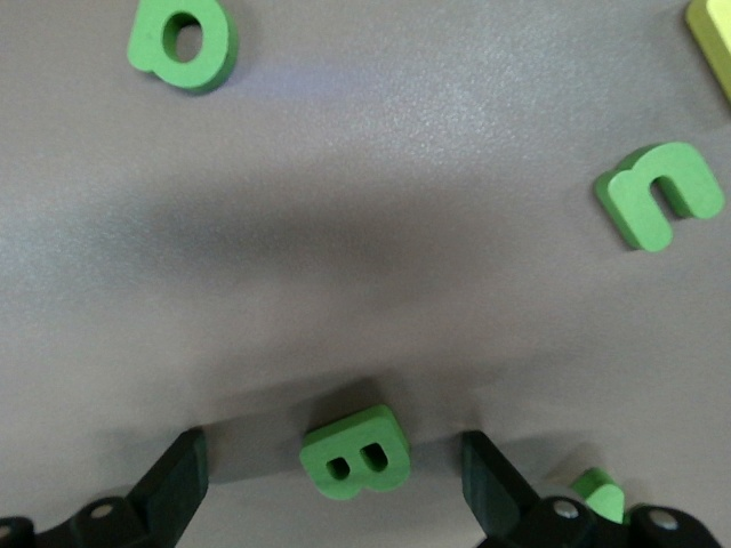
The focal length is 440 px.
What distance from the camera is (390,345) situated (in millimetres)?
130

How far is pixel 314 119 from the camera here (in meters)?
0.117

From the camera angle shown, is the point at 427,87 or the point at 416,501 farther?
the point at 416,501

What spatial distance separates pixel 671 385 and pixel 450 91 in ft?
0.350

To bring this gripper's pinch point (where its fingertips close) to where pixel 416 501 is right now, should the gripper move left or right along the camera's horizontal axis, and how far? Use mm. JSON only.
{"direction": "right", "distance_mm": 26}

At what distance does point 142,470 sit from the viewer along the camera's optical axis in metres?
0.143

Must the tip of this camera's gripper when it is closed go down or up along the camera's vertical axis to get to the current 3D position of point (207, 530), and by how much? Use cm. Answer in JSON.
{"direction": "down", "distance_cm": 2.6}

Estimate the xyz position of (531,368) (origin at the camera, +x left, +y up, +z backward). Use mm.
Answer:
(-48, -27, -130)

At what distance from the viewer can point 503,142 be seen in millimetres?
117

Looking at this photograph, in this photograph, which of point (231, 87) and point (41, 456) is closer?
point (231, 87)

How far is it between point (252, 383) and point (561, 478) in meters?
0.101

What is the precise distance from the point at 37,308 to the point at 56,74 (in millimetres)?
68

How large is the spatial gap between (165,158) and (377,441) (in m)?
0.101

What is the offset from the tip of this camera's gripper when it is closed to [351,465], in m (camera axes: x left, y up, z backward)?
(-0.006, 0.002, 0.030)

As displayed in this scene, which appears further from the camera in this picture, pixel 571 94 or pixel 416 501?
pixel 416 501

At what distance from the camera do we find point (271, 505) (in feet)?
0.474

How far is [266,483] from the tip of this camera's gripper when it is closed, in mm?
31

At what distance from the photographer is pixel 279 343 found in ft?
0.432

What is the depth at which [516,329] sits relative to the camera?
0.419 ft

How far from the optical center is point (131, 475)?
0.144 m

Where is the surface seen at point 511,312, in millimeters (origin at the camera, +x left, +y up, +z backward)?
(-41, -10, -127)

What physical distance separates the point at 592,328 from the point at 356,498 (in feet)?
0.297

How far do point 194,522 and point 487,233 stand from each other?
0.134m

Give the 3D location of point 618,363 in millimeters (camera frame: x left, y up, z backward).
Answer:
(-74, -26, -129)

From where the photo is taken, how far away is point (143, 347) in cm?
13.4
